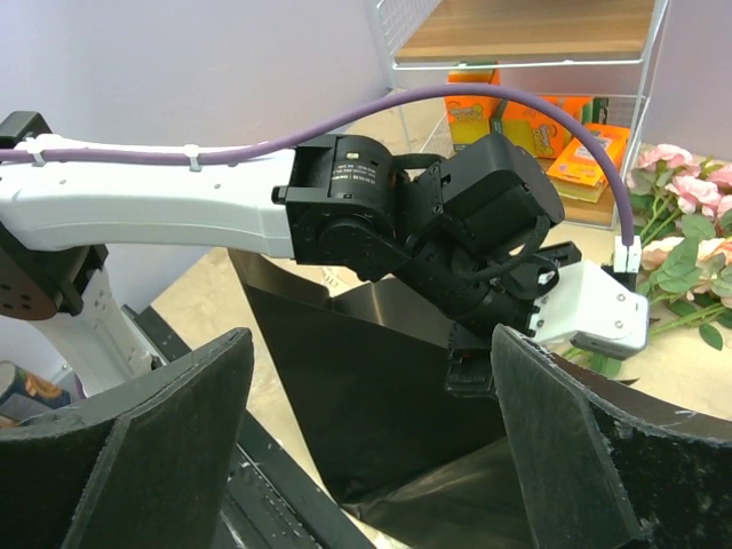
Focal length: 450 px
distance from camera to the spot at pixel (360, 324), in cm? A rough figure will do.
Approx. 41 centimetres.
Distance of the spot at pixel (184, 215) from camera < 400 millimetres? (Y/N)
Y.
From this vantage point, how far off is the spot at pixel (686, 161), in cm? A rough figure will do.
Approx. 59 centimetres.
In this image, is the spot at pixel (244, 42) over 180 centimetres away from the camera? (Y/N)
N.
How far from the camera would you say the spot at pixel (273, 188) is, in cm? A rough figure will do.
Approx. 26 centimetres.
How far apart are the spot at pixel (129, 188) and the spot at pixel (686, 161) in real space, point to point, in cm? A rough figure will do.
Approx. 65 centimetres.
